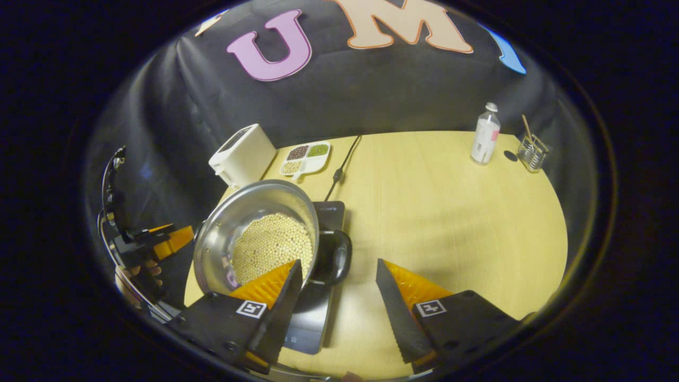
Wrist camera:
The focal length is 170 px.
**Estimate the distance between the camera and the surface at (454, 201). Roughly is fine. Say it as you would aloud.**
Thirty centimetres.

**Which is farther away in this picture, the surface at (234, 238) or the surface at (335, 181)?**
The surface at (335, 181).

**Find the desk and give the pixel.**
(435, 201)

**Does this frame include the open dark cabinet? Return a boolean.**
False

